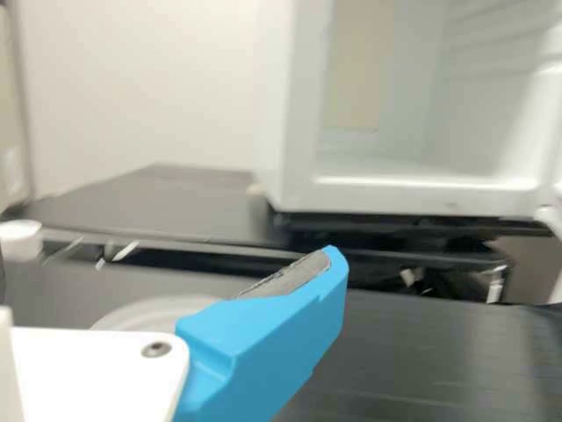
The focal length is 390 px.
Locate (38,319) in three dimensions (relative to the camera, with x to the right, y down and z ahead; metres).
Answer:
(-0.163, 0.073, 0.267)

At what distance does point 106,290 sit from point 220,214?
26.9 centimetres

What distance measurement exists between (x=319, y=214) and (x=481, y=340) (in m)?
0.21

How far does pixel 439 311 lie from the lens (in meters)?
0.30

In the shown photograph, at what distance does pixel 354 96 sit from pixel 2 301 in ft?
1.89

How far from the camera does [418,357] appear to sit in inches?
9.67

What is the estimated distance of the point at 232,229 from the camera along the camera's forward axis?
502 mm

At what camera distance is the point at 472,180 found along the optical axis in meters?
0.48

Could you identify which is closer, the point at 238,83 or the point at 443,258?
the point at 443,258

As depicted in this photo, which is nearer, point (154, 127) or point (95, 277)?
point (95, 277)

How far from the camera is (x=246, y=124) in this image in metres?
0.93

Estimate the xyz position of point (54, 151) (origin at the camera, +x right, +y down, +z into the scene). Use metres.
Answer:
(-0.544, -0.141, 0.956)

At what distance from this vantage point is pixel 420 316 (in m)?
0.29

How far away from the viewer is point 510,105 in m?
0.49

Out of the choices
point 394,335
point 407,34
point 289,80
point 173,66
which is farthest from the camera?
point 173,66

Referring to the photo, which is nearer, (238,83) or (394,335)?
(394,335)

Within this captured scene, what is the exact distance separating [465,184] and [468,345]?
0.23 metres

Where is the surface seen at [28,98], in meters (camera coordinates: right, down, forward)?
(-0.586, -0.261, 0.923)

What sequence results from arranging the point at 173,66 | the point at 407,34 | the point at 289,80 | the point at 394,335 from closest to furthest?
1. the point at 394,335
2. the point at 289,80
3. the point at 407,34
4. the point at 173,66

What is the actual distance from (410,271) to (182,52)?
706mm

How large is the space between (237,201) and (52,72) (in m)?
0.59

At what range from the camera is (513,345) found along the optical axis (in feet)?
0.87

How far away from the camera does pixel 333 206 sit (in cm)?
42.9
